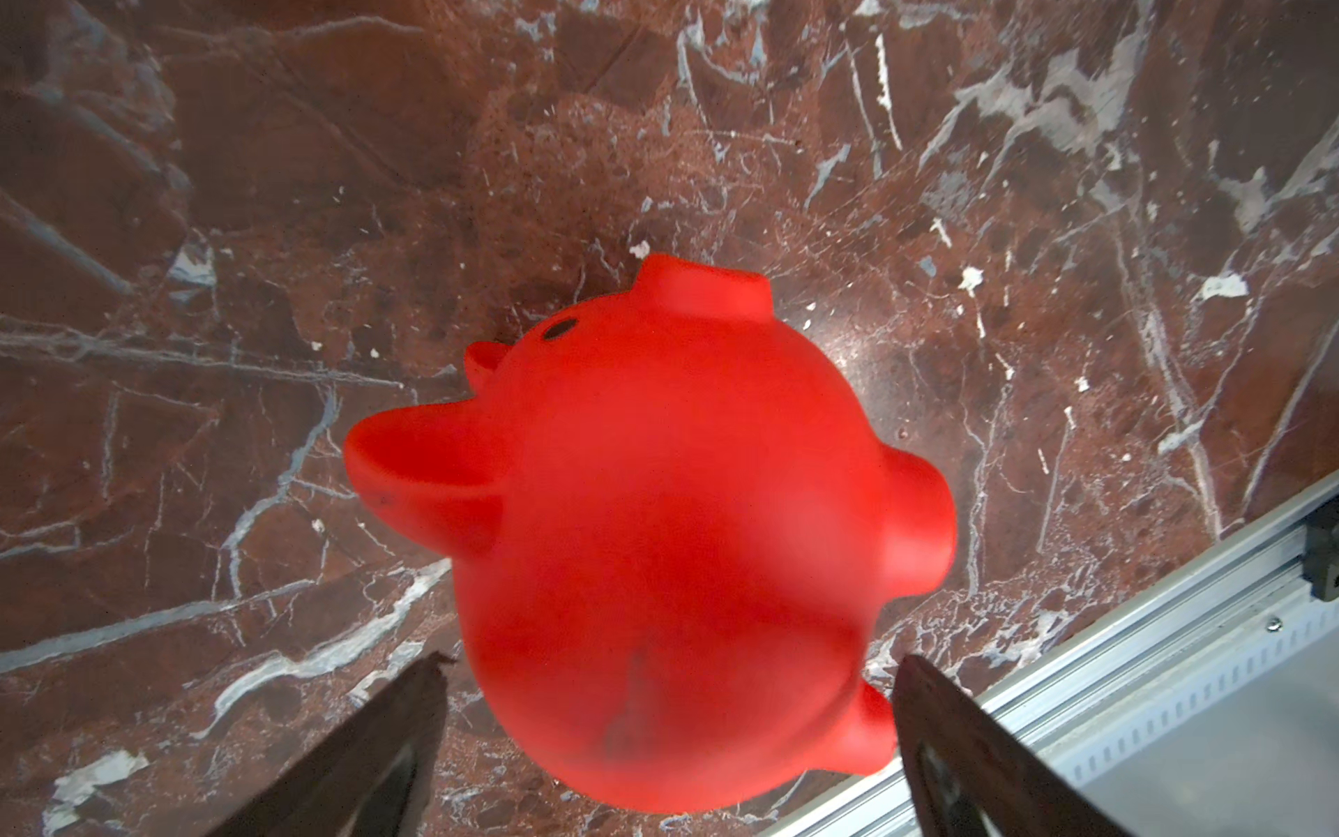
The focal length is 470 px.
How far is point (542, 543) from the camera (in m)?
0.079
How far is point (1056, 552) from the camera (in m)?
0.240
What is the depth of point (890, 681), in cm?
24.5
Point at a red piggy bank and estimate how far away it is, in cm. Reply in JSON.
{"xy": [667, 501], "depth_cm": 7.5}
